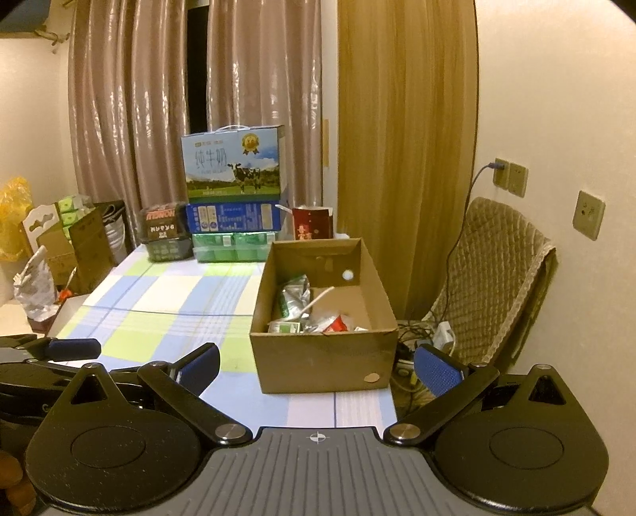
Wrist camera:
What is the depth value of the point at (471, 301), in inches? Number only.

33.8

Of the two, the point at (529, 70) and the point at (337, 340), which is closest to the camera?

point at (337, 340)

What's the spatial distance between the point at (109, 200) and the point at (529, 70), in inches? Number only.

93.1

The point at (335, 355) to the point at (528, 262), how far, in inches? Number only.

21.3

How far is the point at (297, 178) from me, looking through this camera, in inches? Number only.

67.5

